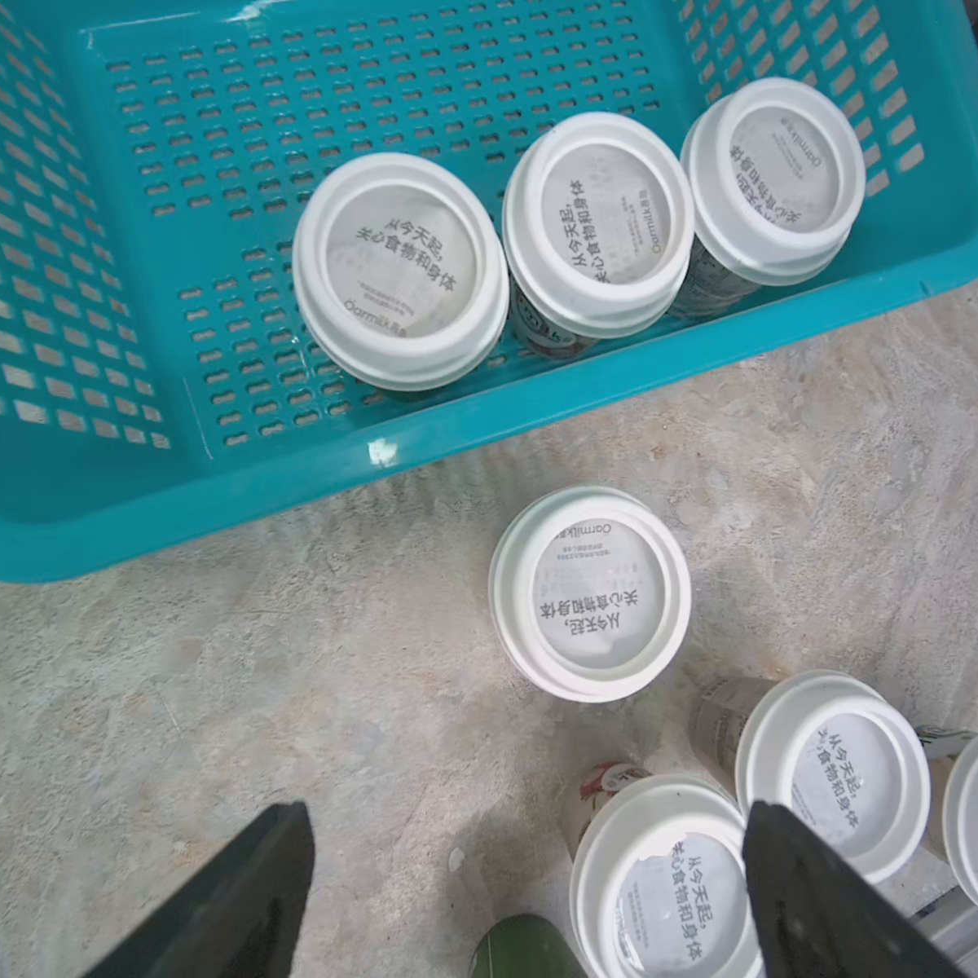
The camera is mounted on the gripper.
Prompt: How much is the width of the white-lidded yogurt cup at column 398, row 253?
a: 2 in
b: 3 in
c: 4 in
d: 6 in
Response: b

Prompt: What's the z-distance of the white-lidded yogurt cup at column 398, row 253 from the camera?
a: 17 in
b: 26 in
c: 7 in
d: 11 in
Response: c

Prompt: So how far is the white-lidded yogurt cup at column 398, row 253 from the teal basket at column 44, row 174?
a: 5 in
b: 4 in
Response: a

